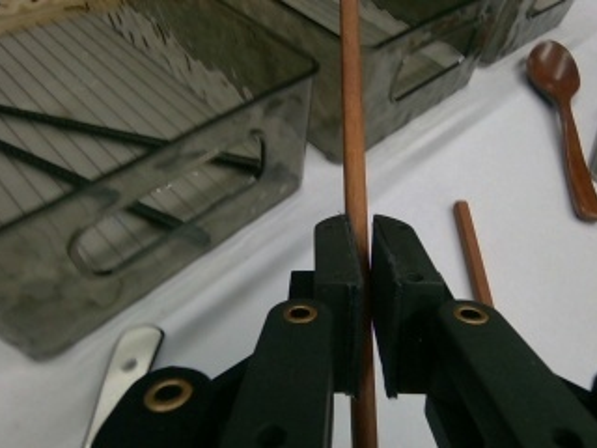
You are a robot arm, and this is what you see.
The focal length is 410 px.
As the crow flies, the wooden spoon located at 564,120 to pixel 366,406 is 27.9 cm.
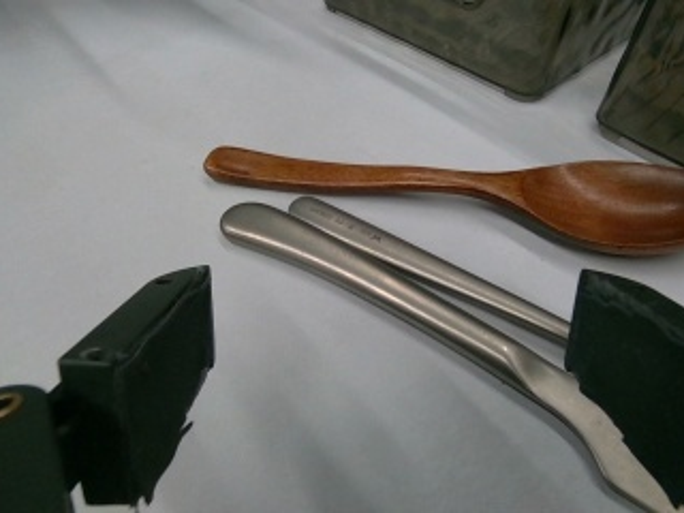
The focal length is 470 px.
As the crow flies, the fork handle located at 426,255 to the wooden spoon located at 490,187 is 3.5 cm.
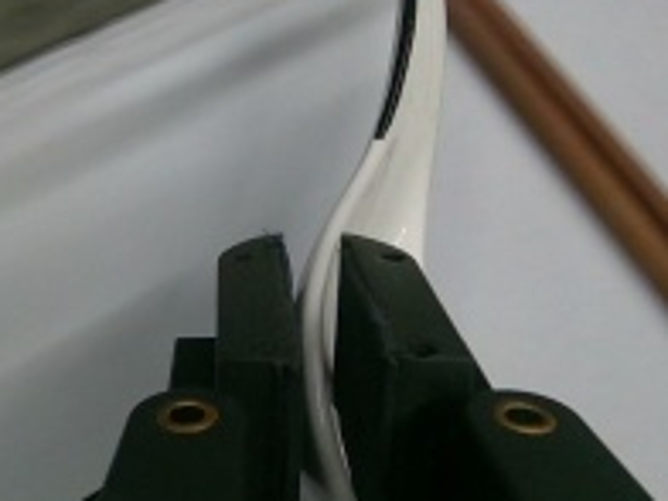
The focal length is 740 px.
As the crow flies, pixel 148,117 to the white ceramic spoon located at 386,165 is 6.2 cm.
